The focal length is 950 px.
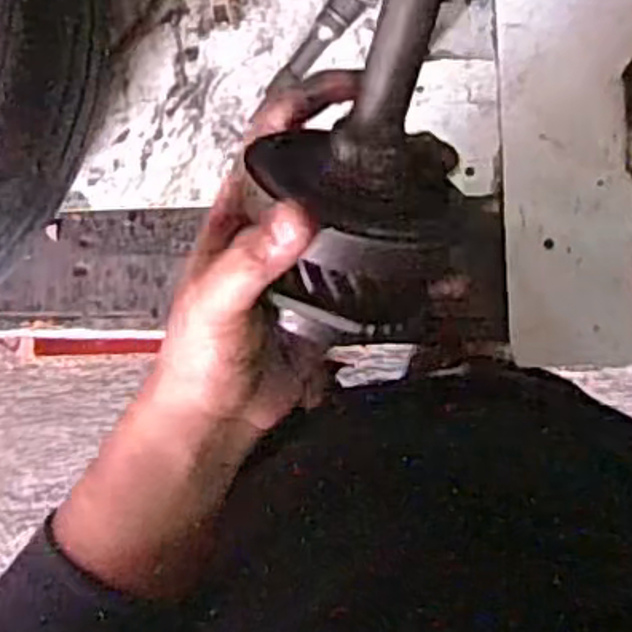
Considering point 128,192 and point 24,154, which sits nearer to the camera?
point 24,154

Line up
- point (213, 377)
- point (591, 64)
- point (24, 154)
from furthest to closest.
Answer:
point (591, 64) > point (24, 154) > point (213, 377)

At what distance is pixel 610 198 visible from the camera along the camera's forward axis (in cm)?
72.5

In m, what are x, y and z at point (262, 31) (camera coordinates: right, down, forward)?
(-0.043, -0.235, 0.765)

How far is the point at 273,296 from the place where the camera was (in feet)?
1.140

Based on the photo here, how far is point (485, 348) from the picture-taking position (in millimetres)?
723

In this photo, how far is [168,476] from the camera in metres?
0.386

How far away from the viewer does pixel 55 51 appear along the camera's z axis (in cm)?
65.3

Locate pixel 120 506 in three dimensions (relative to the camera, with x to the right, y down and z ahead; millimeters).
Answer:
(-78, 76, 385)

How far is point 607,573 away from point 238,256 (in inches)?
14.55

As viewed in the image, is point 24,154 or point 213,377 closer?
point 213,377

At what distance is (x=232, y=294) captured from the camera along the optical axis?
0.323m

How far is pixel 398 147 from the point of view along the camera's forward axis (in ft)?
1.084

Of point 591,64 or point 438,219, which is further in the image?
point 591,64

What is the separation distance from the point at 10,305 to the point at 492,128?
1.370ft

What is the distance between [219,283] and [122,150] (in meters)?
0.475

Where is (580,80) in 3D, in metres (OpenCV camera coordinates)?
(0.206, -0.184, 0.726)

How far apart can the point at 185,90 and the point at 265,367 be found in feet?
1.453

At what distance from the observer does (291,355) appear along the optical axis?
1.263 feet

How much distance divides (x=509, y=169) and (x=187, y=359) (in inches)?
17.48

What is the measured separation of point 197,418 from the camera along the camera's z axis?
14.86 inches

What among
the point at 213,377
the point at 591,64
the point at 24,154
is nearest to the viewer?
the point at 213,377

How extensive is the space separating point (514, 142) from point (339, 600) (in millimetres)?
374
